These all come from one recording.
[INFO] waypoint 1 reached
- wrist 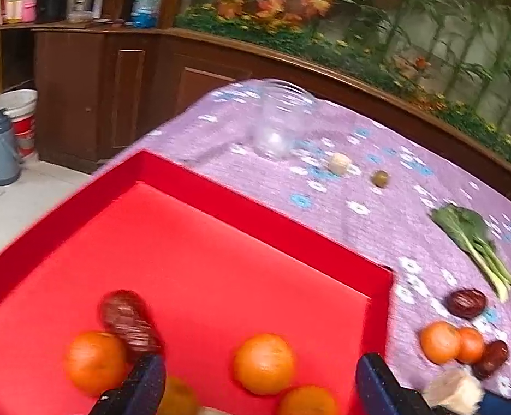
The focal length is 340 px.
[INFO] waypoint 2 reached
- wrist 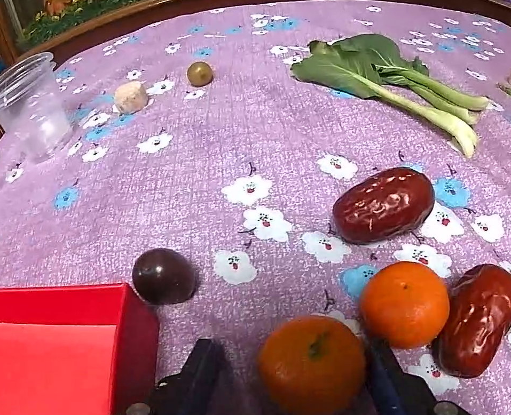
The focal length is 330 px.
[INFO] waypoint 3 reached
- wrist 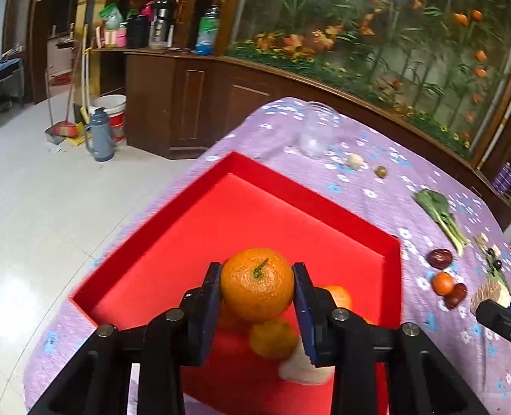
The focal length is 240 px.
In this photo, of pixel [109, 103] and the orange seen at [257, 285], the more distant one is pixel [109, 103].
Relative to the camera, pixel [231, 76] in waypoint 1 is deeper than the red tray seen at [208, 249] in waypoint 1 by 105.7 cm.
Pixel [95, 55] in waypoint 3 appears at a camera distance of 121.0 cm.
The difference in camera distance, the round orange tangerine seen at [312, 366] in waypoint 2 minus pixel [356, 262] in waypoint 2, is -5.4 cm.
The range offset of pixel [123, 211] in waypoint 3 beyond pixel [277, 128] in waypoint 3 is 69.5 cm.
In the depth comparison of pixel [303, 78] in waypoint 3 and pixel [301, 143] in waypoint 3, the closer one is pixel [301, 143] in waypoint 3.
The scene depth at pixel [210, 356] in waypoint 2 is 10.4 cm.
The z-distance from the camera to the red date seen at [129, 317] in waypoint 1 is 15.8 cm.
